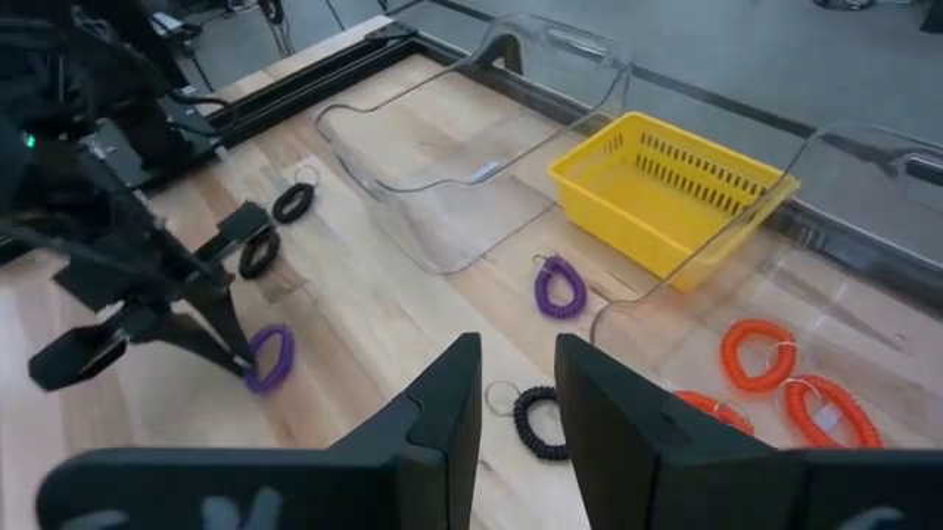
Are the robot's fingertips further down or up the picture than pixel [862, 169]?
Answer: down
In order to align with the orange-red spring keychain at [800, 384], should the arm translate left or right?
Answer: right
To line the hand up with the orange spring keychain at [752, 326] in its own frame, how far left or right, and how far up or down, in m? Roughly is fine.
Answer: right by 0.18 m / down by 0.10 m
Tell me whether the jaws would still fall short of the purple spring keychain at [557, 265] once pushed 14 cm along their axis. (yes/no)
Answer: yes
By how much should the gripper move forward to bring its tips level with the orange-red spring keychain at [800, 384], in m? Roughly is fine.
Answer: 0.16 m
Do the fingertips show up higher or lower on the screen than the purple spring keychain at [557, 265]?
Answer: lower
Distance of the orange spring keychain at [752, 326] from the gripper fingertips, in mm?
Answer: 287 mm
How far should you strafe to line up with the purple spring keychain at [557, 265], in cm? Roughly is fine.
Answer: right by 6 cm
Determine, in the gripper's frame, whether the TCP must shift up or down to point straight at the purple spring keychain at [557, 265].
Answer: down
